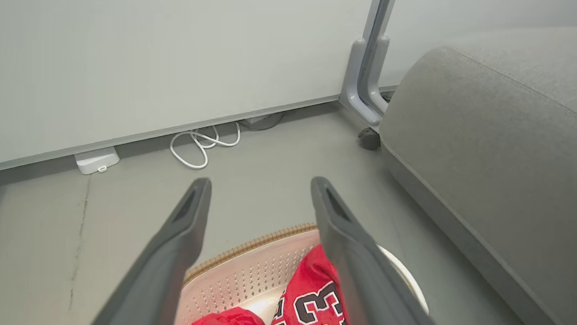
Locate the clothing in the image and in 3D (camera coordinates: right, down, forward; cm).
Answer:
(312, 305), at (3.4, 19.8, 36.7)

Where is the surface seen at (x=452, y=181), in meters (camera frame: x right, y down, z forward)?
(0.272, 0.032, 0.455)

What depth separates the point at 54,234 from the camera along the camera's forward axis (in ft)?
1.609

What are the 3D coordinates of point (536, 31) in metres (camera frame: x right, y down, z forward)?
(0.435, -0.229, 0.475)

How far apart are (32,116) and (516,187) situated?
2.757 feet

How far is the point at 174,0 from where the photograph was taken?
0.474 meters

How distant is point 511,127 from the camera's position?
36.6 centimetres

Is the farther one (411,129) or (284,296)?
(411,129)

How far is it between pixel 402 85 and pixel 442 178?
195mm

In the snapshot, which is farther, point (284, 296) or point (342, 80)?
point (342, 80)

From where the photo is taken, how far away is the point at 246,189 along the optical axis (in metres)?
0.619

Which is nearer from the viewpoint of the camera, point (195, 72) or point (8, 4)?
point (8, 4)

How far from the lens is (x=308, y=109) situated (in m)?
0.885

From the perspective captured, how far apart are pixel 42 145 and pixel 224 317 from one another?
54.1 cm

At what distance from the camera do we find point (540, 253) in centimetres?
35.1

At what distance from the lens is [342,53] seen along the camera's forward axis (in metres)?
0.719

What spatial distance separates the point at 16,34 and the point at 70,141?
23.3 cm

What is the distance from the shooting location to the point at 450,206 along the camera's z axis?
0.470 meters
